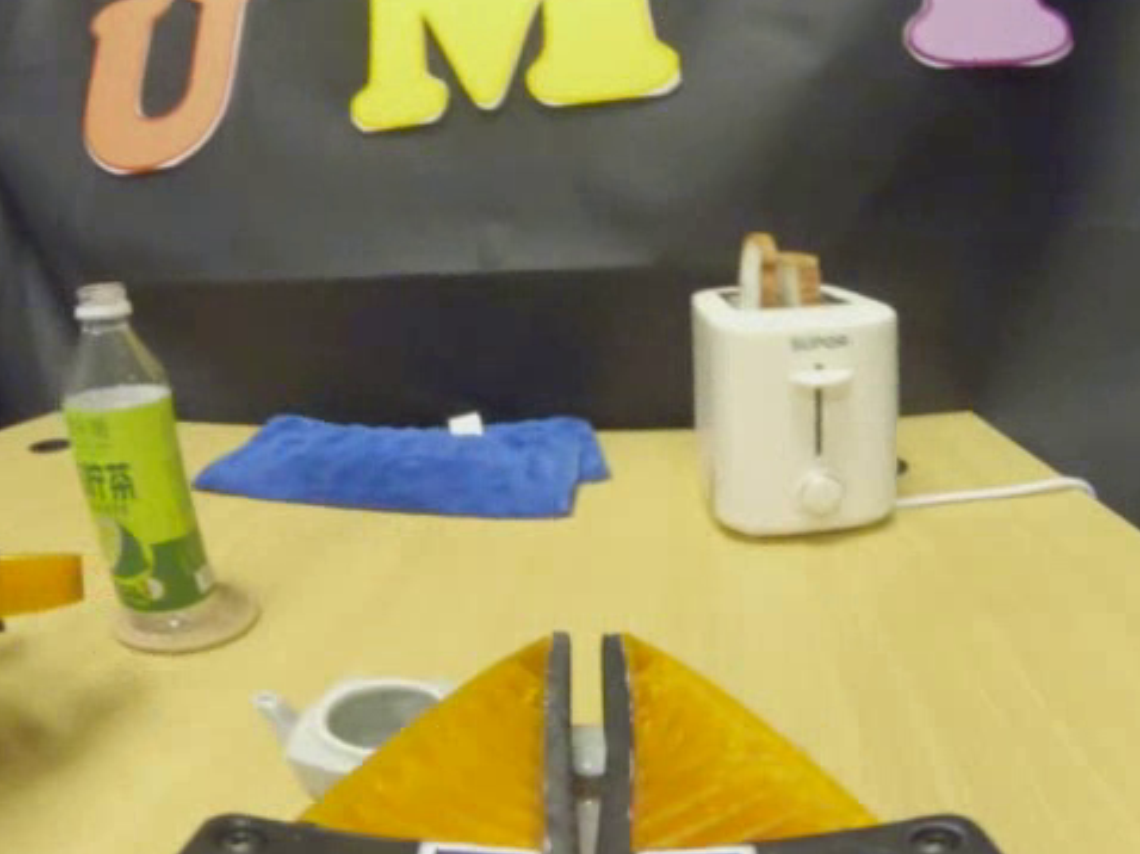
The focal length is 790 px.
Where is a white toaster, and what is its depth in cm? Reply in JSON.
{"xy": [797, 363], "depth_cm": 48.1}
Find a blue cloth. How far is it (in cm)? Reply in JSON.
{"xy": [416, 471], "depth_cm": 65.2}
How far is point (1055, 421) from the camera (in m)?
0.674
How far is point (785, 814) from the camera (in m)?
0.083
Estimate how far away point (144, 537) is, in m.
0.345
